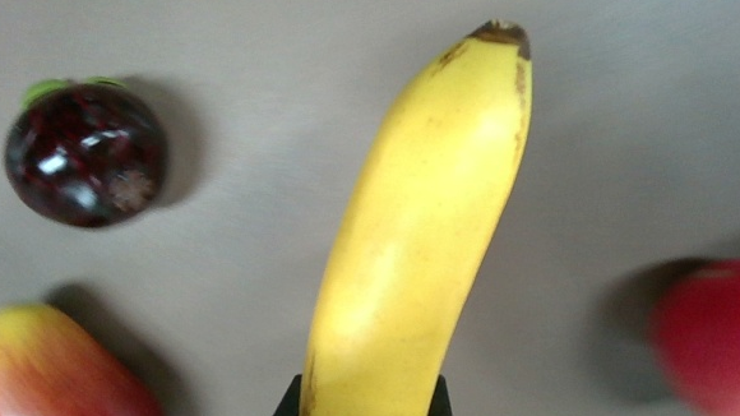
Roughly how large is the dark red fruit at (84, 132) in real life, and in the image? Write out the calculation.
Real size ~ 5.8 cm
Edge pixels: (84, 82), (84, 227)
Apparent size = 227 - 82 = 145 px
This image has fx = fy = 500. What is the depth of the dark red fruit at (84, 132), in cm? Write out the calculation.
Distance from the camera = focal length * real size / apparent size = 500 * 5.8 / 145 = 20.0 cm
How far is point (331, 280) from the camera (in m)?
0.121
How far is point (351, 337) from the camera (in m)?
0.116
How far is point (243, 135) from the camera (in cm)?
23.6
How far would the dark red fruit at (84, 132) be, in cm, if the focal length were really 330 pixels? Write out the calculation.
Distance from the camera = focal length * real size / apparent size = 330 * 5.8 / 145 = 13.2 cm
